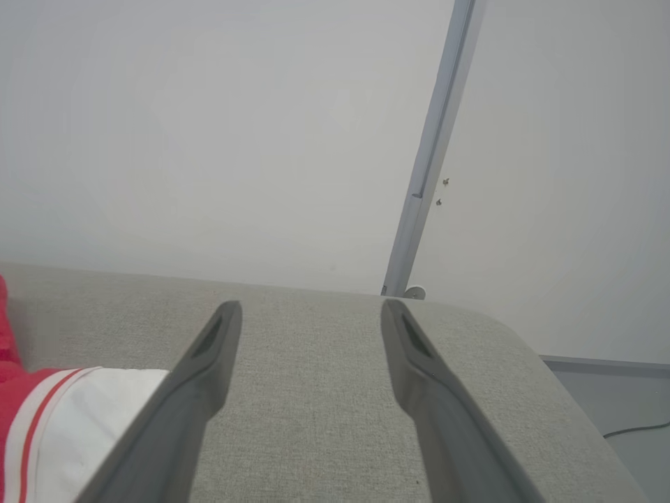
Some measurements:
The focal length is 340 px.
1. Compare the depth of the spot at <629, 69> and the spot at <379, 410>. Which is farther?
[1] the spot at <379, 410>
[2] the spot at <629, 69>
[2] the spot at <629, 69>
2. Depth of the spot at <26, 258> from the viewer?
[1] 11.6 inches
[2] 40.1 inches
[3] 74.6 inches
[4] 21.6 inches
[4] 21.6 inches
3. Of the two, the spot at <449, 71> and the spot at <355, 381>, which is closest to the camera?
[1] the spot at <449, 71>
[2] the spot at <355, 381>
[2] the spot at <355, 381>
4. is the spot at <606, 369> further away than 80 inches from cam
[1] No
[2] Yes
[1] No
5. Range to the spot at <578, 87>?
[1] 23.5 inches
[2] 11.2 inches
[1] 23.5 inches
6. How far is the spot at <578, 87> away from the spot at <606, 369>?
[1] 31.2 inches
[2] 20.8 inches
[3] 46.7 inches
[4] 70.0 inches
[1] 31.2 inches
